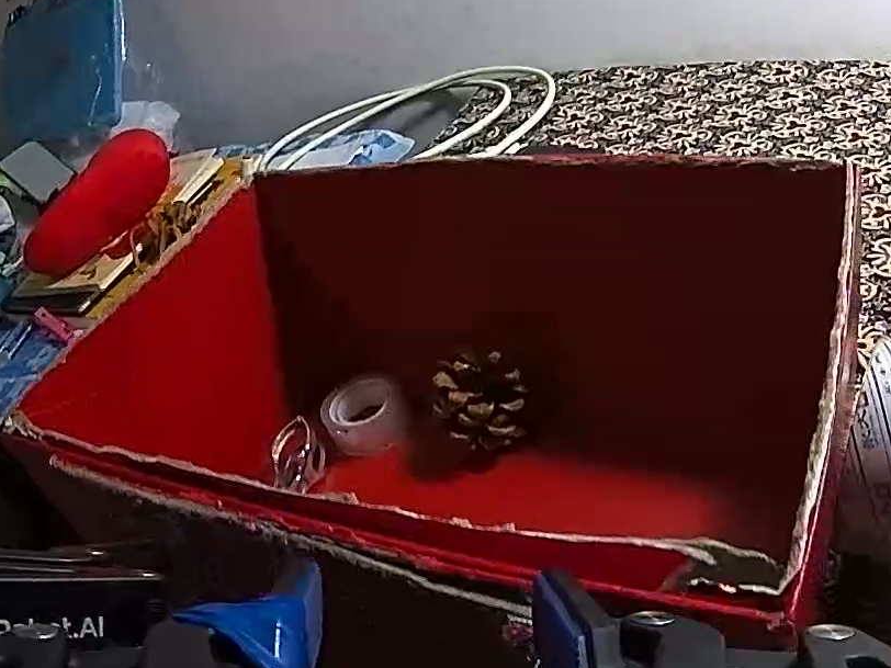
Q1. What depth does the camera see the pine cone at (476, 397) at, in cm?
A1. 35.1 cm

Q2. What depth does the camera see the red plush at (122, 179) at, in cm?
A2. 64.5 cm

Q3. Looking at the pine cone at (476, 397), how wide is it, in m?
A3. 0.040 m

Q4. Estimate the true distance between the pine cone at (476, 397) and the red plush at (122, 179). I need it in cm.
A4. 44.4 cm

